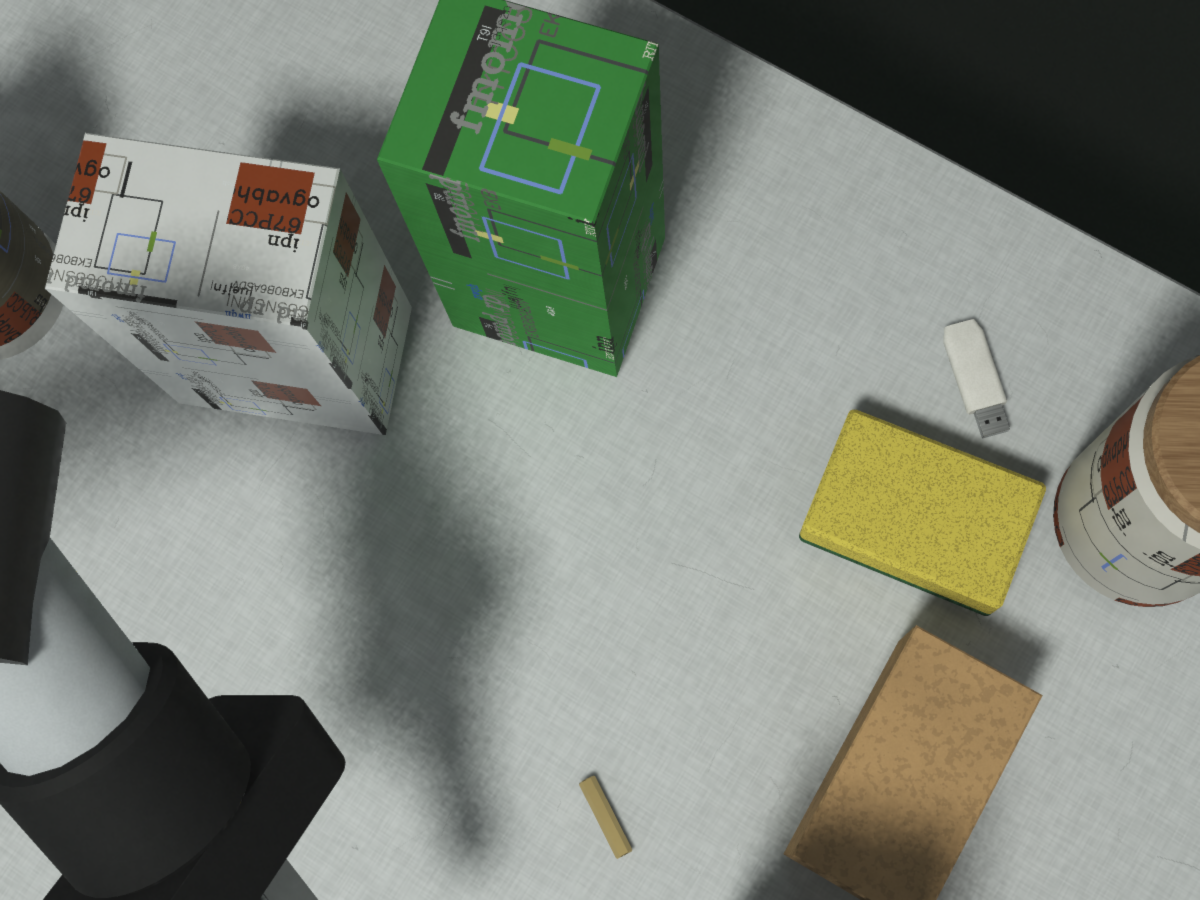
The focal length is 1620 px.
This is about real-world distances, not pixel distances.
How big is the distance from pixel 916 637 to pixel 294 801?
259 millimetres

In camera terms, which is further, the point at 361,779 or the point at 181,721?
the point at 361,779

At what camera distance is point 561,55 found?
55.4 cm

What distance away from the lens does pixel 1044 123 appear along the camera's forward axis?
104.0 centimetres

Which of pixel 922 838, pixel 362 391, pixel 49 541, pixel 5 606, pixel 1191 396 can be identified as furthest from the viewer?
pixel 362 391

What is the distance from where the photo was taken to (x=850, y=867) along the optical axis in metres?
0.61

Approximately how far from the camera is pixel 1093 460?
0.63m

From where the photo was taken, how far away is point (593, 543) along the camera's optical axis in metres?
0.70

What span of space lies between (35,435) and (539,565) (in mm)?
308

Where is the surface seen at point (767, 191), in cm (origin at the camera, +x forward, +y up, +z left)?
(73.7, 11.8, -7.6)

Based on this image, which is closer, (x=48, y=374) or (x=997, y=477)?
(x=997, y=477)

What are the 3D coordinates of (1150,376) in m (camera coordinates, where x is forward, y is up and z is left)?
(0.708, 0.032, -0.241)

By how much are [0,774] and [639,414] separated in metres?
0.34

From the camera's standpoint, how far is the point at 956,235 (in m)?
0.73

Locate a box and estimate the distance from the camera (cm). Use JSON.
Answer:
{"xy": [533, 176], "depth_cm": 54.4}

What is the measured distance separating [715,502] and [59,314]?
1.022 ft

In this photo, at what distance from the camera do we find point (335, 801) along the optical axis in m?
0.68

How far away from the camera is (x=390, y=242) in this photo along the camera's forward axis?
29.17 inches
